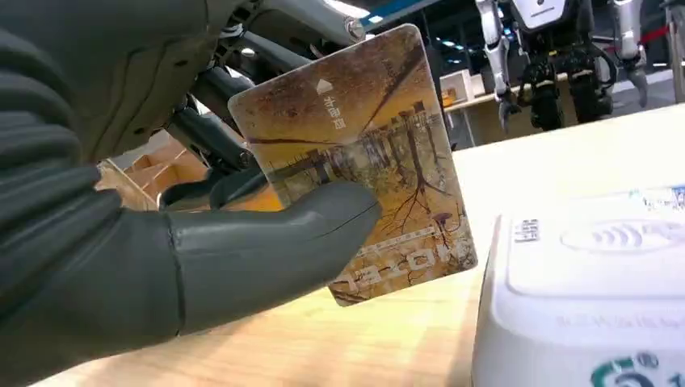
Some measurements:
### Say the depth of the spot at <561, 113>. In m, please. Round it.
2.1 metres.

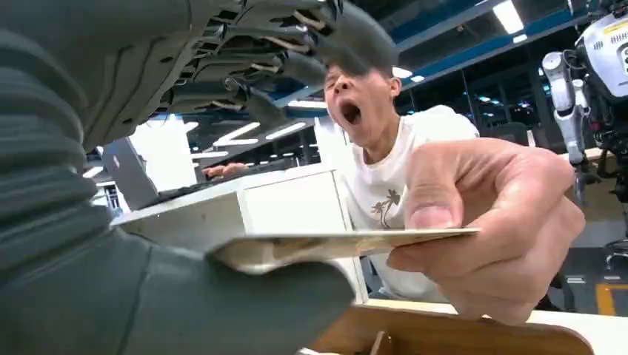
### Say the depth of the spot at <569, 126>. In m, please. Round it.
1.8 metres.

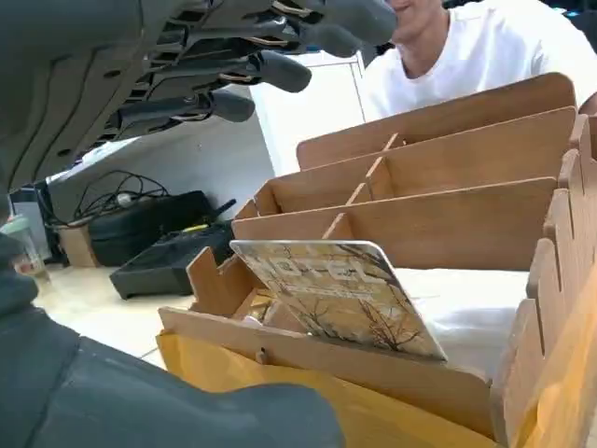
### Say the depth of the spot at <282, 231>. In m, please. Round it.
0.3 metres.

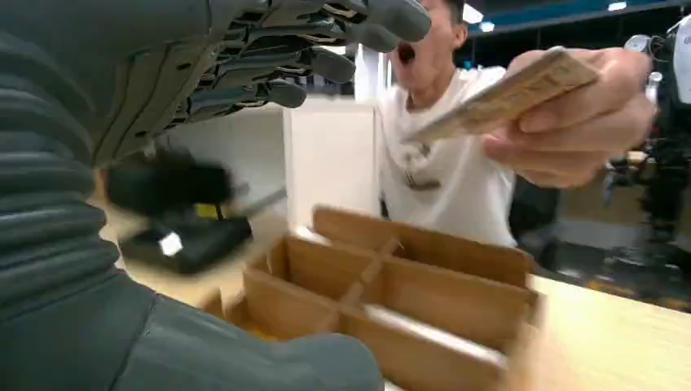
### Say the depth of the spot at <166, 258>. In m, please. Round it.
0.5 metres.

